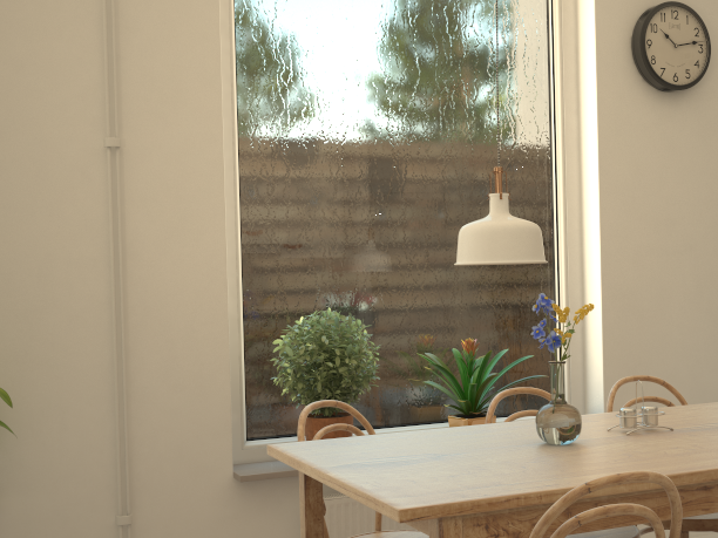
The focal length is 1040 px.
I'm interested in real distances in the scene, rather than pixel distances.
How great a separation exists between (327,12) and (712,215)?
186 centimetres

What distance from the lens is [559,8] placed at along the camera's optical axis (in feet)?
14.2

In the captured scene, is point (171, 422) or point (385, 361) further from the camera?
point (385, 361)

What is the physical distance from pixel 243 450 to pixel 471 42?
185 cm

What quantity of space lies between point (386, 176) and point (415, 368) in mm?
766

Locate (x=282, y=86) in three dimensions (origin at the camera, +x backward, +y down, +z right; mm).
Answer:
(-3925, -682, -284)

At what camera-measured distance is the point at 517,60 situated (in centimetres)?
429

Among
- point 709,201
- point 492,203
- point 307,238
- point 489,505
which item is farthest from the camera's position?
point 709,201

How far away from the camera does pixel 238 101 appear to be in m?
3.87

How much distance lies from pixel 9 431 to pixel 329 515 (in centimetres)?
110

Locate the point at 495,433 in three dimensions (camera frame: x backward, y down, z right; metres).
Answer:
(-2.85, 0.45, 0.38)

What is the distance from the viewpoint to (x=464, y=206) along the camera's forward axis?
4.19 m

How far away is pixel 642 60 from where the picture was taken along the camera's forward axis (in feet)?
13.9

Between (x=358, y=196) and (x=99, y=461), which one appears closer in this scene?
(x=99, y=461)

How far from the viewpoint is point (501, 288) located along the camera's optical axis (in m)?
4.25

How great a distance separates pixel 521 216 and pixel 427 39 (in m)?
0.81

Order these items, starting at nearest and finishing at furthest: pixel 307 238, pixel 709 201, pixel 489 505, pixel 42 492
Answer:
pixel 489 505 < pixel 42 492 < pixel 307 238 < pixel 709 201

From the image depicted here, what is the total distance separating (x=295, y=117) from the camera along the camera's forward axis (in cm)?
394

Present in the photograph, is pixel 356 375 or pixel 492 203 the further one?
pixel 356 375

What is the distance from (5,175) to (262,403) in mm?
1204

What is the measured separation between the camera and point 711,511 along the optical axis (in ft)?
7.39

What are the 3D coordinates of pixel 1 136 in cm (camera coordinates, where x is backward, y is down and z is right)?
(-340, -42, -113)

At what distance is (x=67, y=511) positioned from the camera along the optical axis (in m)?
3.45
